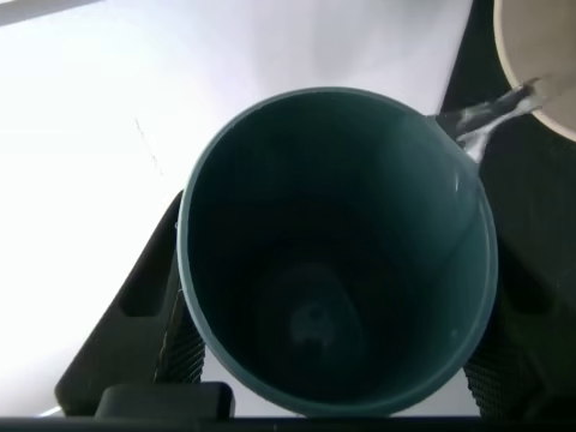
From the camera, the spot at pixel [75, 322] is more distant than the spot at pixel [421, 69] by 0.08 metres.
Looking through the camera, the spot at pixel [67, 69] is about 0.24 metres away.
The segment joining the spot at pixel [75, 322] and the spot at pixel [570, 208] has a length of 0.43 metres.
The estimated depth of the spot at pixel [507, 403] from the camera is 0.08 metres.
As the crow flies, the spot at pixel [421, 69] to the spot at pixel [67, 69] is 0.25 metres.
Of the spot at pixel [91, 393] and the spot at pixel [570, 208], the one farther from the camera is the spot at pixel [570, 208].
